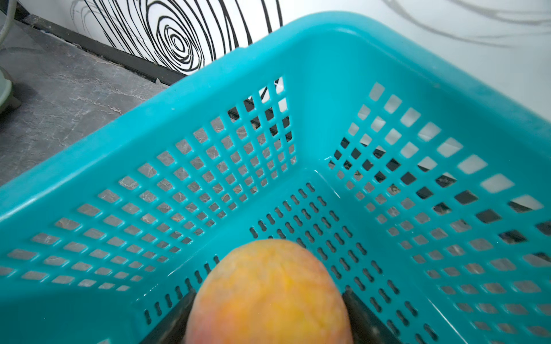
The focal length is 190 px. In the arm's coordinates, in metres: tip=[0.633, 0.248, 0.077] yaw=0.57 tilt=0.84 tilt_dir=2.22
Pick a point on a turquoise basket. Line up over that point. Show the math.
Turquoise basket: pixel (372, 159)
Where the gripper would land: (277, 269)
Gap right in the image ~ 0.065 m
Gap up in the image ~ 0.066 m
Image right, in the arm's axes = (cos(yaw), sin(yaw)) = (cos(0.57), sin(0.57)) = (0.842, 0.540)
Image up, in the arm's axes = (-sin(yaw), cos(yaw)) = (-0.540, 0.842)
Move = gap right * image right + gap up * image up = 0.065 * (0.842, 0.540) + 0.066 * (-0.540, 0.842) = (0.019, 0.091) m
Goal = tip + move = (0.633, 0.248) + (0.019, 0.091) = (0.652, 0.339) m
Distance to move = sqrt(0.019**2 + 0.091**2) = 0.093 m
Lined up already (within 0.02 m)? 0.093 >= 0.02, so no
